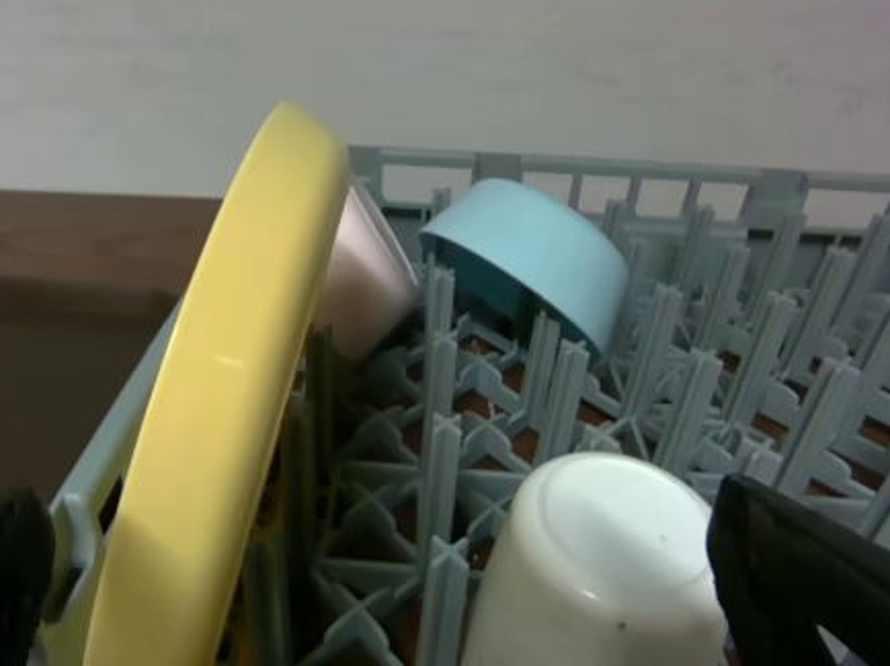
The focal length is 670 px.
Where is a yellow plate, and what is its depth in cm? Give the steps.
Position in the image: (206, 439)
Opposite edges: (159, 376), (281, 411)
Size in pixels = √((281 - 159)² + (411 - 376)²) = 127 px
Real size ≈ 2.5 cm
Distance from the camera = focal length × real size / size in pixels = 670 × 2.5 / 127 = 13.2 cm
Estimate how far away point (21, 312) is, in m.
0.448
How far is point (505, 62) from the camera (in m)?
0.552
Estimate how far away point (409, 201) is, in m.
0.466
